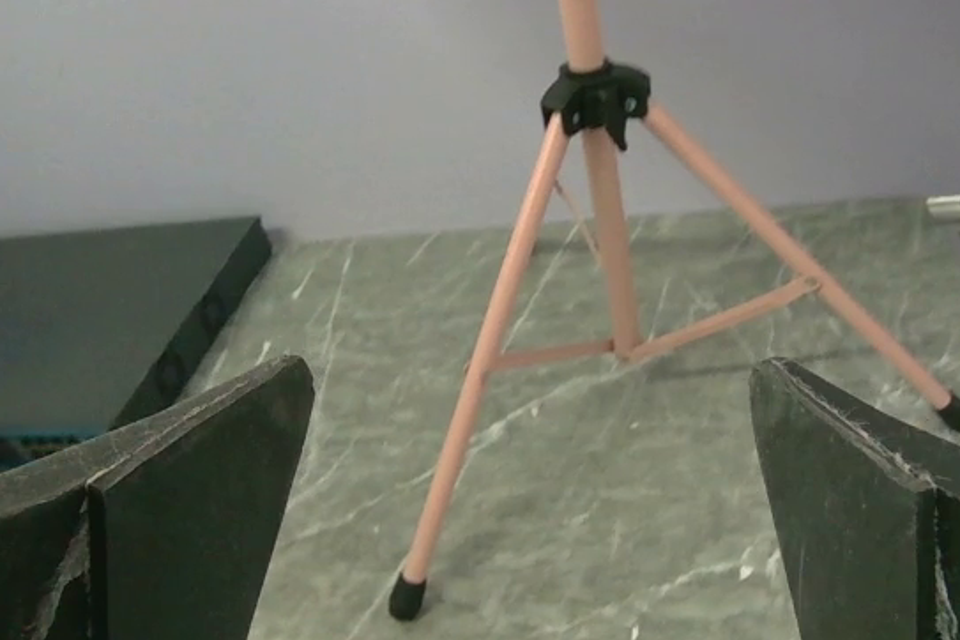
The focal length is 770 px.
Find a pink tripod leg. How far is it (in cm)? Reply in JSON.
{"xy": [405, 598], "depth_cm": 45.0}
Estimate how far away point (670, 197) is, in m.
0.75
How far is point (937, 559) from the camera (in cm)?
7.7
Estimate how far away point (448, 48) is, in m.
0.69
